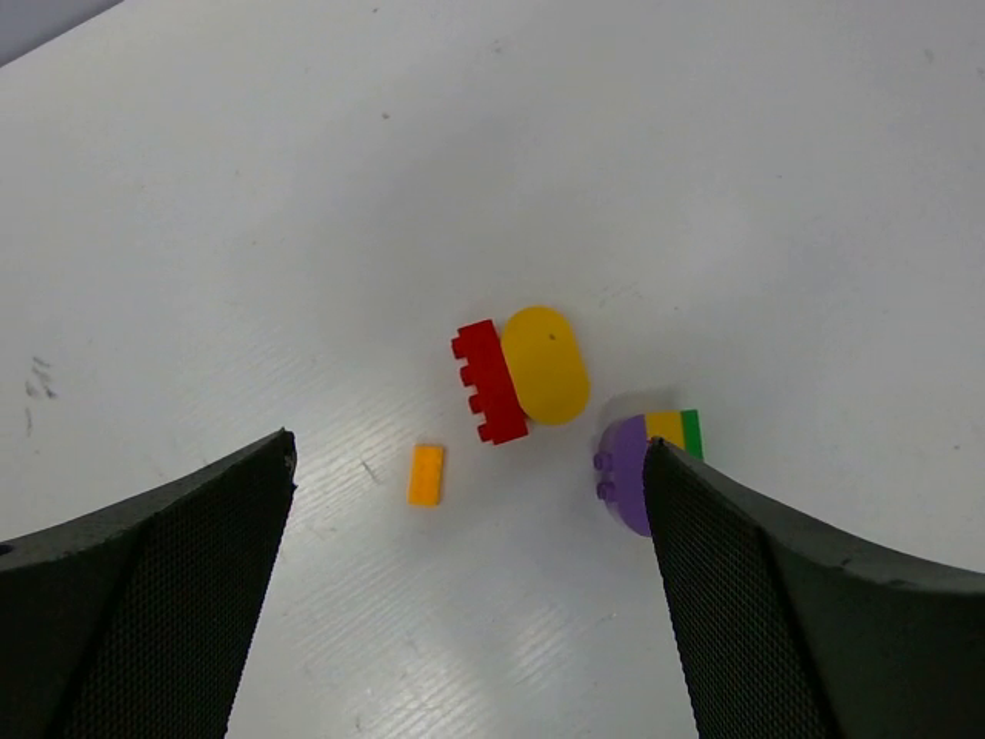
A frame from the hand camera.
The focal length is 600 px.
Is 10 inches more than the distance from the fingertips to the red brick at pixel (490, 382)? Reply YES or NO. YES
What left-right shift would put the TCP in line with the small orange brick at pixel (427, 473)? Use inches. No need to be exact. Count left as positive. 1
How far past the fingertips, in the pointing direction, is the small orange brick at pixel (427, 473)? Use inches. No need to be exact. 3
